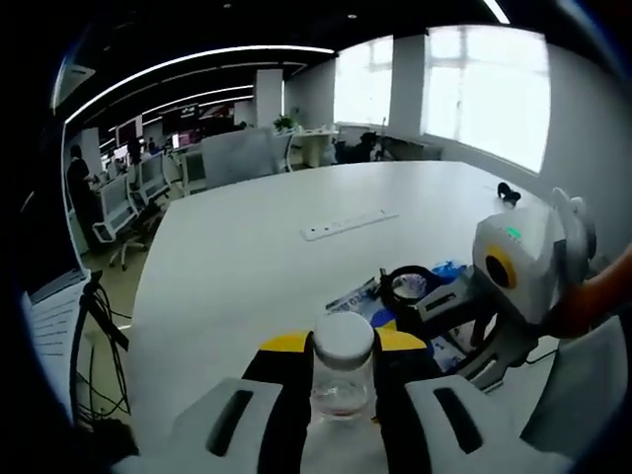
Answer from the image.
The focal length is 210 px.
I'd like to know the distance between the spot at (438, 360) and the spot at (189, 110). Answer in metres. Tell me briefly.
=> Approximately 3.551 meters.
The smooth white plastic cap @ (343, 335) or the spot at (438, 360): which one is farther away from the camera? Answer in a sentence.
=> It would be the spot at (438, 360).
Give the 3D distance separating the smooth white plastic cap @ (343, 335) and the spot at (182, 185). Answer in metres. Tell me briefly.
=> Best guess: 1.993 meters.
Which sits closer to the camera, the spot at (349, 240) or the spot at (318, 135), in this frame? Answer in a sentence.
=> The closer one is the spot at (349, 240).
From the camera's viewpoint, is the spot at (352, 329) closer in than the spot at (189, 110)? Reply YES or NO.
=> YES
What is the distance between the camera and the spot at (383, 68) (metres)? Answer in a sentence.
=> That's 2.479 meters.
Need depth of the spot at (182, 185) from the camera. Answer in metres. Answer in a sentence.
=> That's 1.430 meters.
